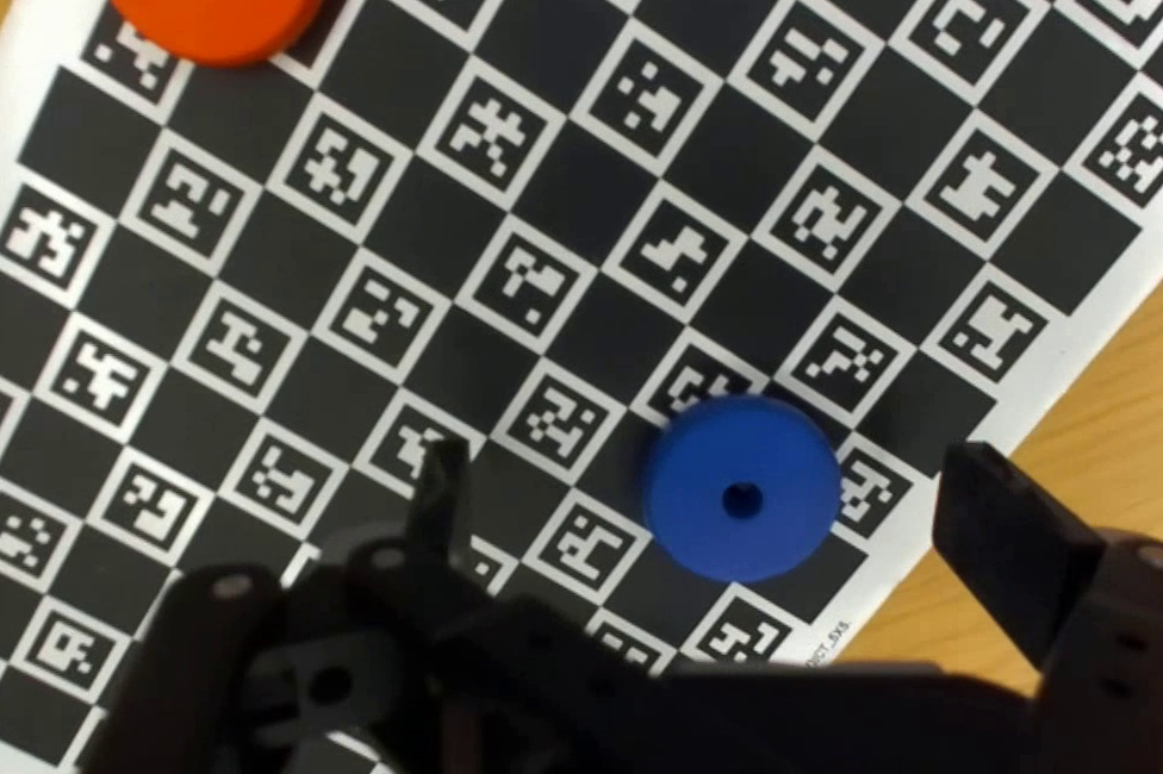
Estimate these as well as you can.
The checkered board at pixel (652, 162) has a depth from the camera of 15.8 cm.
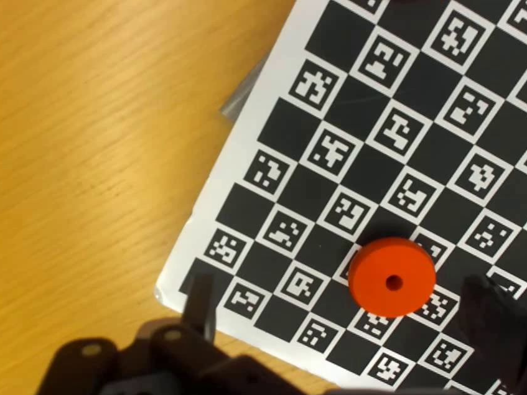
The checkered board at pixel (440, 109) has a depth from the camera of 18.3 cm.
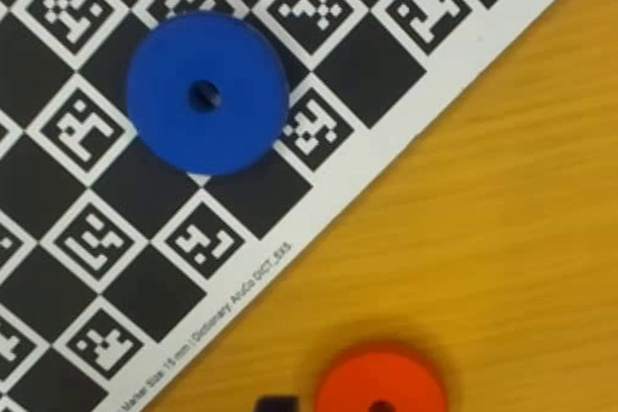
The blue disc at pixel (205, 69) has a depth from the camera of 20.4 cm.
